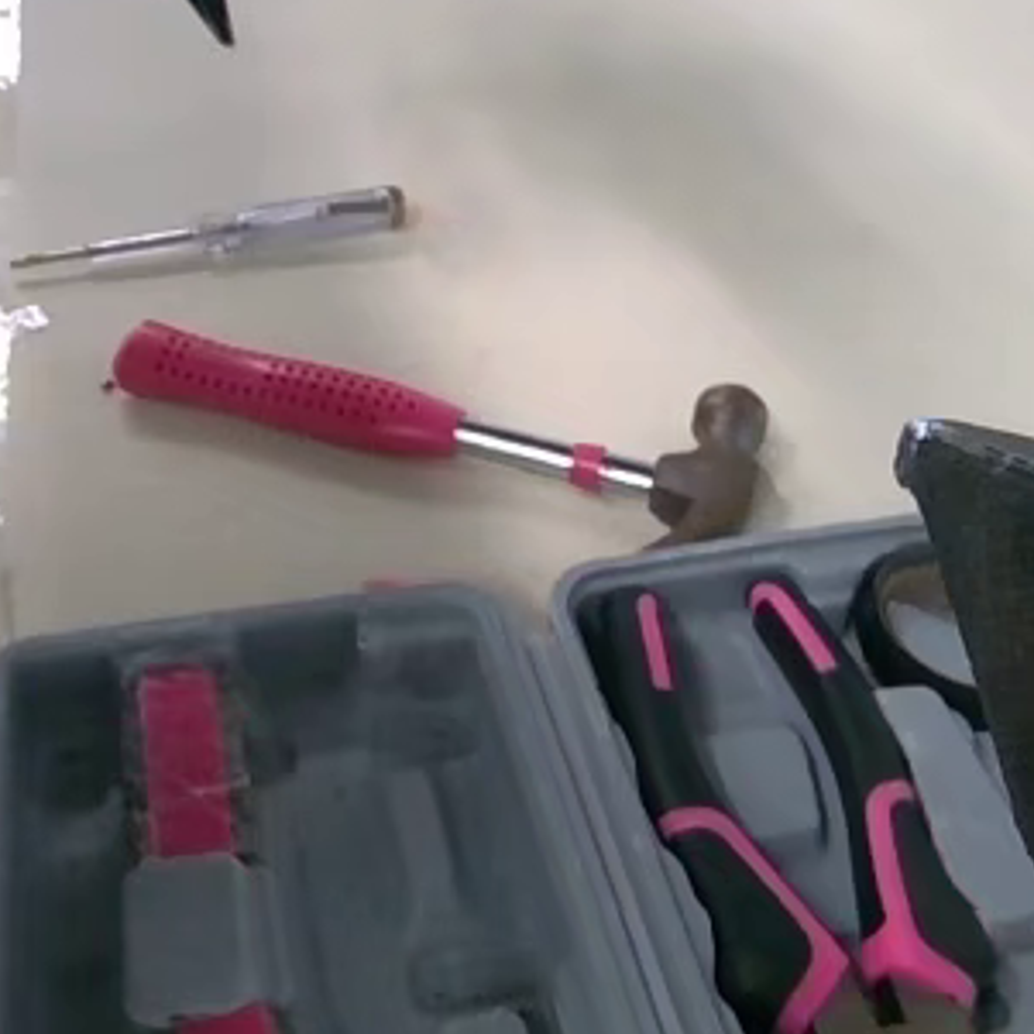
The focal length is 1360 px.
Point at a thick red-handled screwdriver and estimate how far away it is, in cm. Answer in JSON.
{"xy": [300, 396], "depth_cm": 36.4}
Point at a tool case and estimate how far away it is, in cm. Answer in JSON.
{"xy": [462, 922], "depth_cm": 24.9}
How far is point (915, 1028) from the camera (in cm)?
22.1
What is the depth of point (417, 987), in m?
0.240
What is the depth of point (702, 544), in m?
0.314
